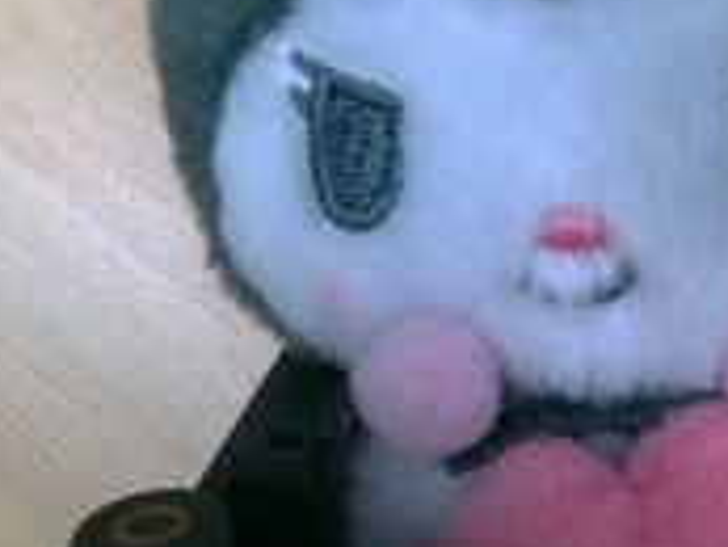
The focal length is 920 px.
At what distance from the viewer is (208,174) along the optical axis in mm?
76

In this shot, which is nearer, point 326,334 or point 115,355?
point 326,334

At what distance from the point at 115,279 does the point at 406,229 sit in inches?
4.35

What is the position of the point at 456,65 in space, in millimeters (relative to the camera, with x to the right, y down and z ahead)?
(7, -14, 64)

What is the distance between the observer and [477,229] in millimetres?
67

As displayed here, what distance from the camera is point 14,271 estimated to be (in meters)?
0.17

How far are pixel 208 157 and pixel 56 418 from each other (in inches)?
4.45

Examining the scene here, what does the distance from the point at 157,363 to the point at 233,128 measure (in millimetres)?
104

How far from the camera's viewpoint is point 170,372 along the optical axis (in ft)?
0.55

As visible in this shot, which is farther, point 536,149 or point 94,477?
point 94,477

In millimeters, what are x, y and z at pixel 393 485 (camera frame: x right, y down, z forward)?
(3, 18, 76)

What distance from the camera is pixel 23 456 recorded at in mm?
175

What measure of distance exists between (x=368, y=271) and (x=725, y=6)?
0.03 metres

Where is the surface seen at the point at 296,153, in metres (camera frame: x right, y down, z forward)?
(-0.005, -0.009, 0.070)

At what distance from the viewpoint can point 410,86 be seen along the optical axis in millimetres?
66

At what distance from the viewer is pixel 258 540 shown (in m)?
0.07

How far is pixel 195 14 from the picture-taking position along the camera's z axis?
0.07 m

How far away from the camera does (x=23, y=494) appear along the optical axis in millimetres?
176

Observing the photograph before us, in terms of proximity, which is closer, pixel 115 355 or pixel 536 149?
pixel 536 149

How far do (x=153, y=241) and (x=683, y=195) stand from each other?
120 millimetres
